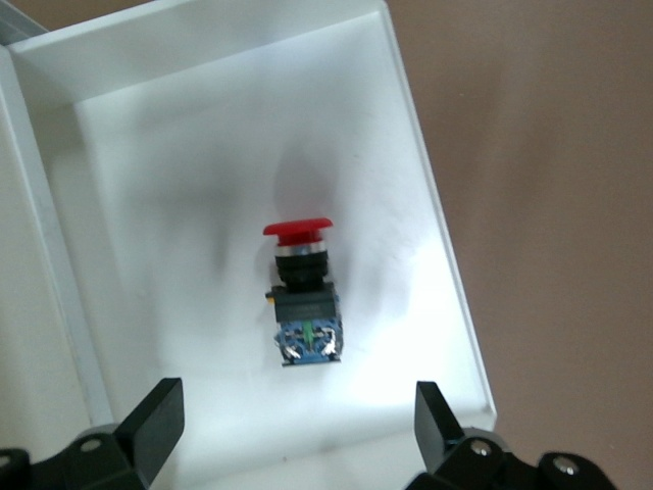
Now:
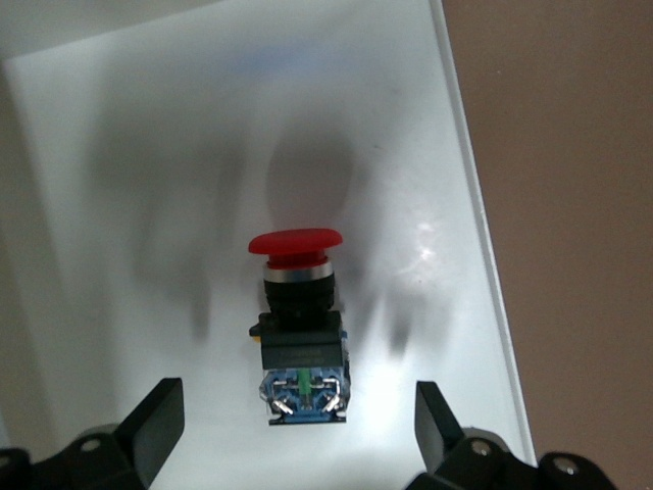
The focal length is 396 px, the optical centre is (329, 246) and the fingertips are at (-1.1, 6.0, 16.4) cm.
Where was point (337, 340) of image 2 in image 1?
[331, 298]
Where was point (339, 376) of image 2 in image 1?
[334, 325]
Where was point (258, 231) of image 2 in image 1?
[269, 222]
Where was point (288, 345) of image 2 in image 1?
[294, 303]
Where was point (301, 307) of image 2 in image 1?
[303, 274]
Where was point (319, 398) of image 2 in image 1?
[320, 344]
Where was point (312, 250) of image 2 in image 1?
[310, 231]
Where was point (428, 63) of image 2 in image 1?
[392, 93]
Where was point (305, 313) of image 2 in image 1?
[306, 278]
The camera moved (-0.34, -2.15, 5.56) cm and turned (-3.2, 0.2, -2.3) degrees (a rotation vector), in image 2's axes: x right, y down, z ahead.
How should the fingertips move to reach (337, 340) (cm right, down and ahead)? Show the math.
Match in image 1: (331, 298)
Lens distortion: small
With the camera's turn undone = (331, 298) rotated by (3.2, -0.2, 2.3) degrees = (328, 276)
Disparity in y = 276 - 340 = -64 px
Pixels from centre = 276 - 246 = 30 px
Depth = (focal length * move down - pixels from centre * move ahead) / disparity = (396 * (-2.15) - 30 * 5.56) / (-64) = (-851.4 - 166.8) / (-64) = -1018.2 / (-64) = 15.9 cm
Right of the camera = (x - centre x) * depth / focal length = (337 - 329) * 15.9 / 396 = 0.3 cm
Down from the camera = (y - centre y) * depth / focal length = (340 - 246) * 15.9 / 396 = 3.8 cm
From the fingertips = (right, down, depth) - fingertips = (0.3, 3.8, 15.9) - (-1.1, 6.0, 16.4) = (1.4, -2.2, -0.5) cm
Would closing now pinch that exact spot? no
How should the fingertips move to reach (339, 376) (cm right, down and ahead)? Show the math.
Match in image 1: (334, 325)
Lens distortion: small
With the camera's turn undone = (334, 325) rotated by (3.2, -0.2, 2.3) degrees = (330, 302)
Disparity in y = 302 - 376 = -74 px
Pixels from centre = 302 - 246 = 56 px
Depth = (focal length * move down - pixels from centre * move ahead) / disparity = (396 * (-2.15) - 56 * 5.56) / (-74) = (-851.4 - 311.36) / (-74) = -1162.76 / (-74) = 15.7 cm
Right of the camera = (x - centre x) * depth / focal length = (339 - 329) * 15.7 / 396 = 0.4 cm
Down from the camera = (y - centre y) * depth / focal length = (376 - 246) * 15.7 / 396 = 5.2 cm
From the fingertips = (right, down, depth) - fingertips = (0.4, 5.2, 15.7) - (-1.1, 6.0, 16.4) = (1.5, -0.8, -0.7) cm
Would closing now pinch that exact spot? yes
